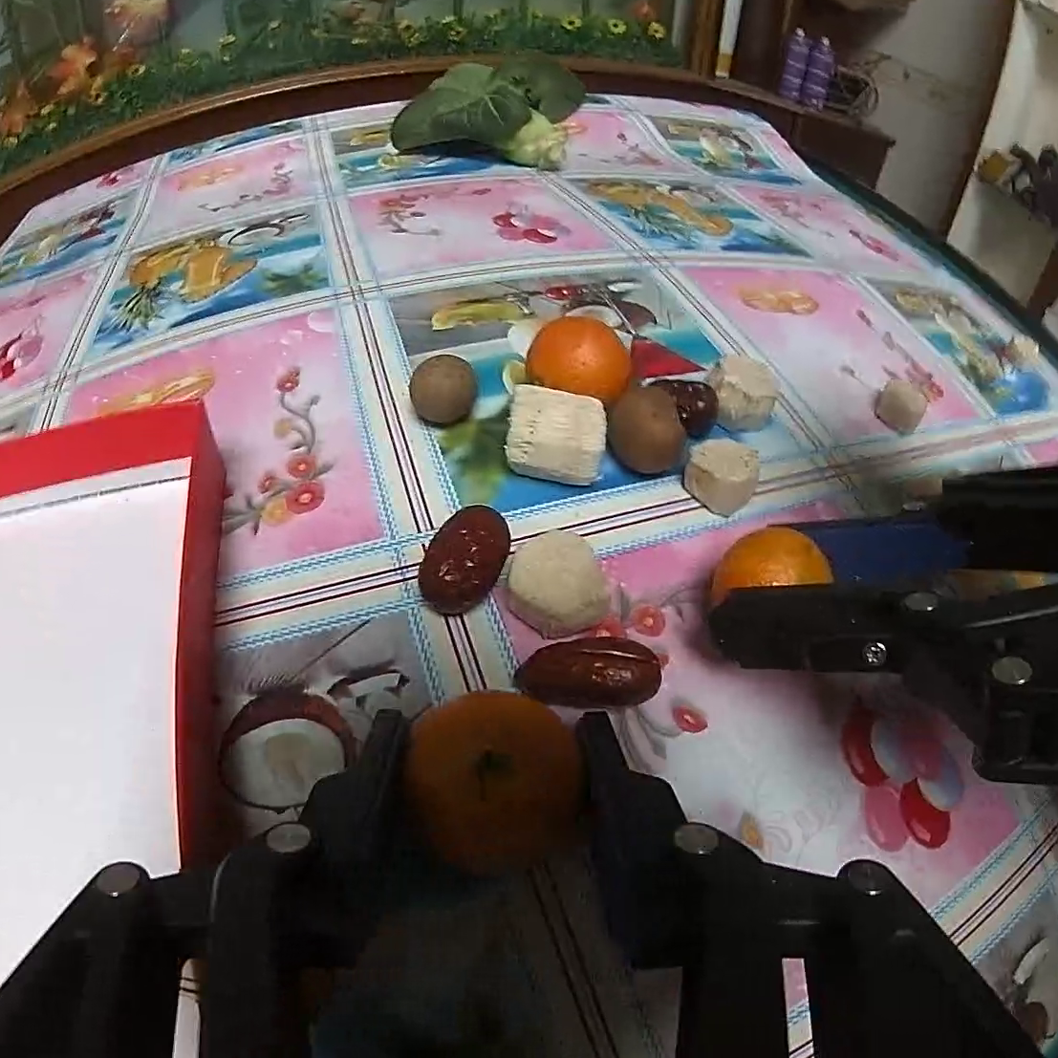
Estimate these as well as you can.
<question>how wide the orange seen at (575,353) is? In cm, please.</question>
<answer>3cm</answer>
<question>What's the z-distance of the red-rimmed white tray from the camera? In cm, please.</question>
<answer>12cm</answer>
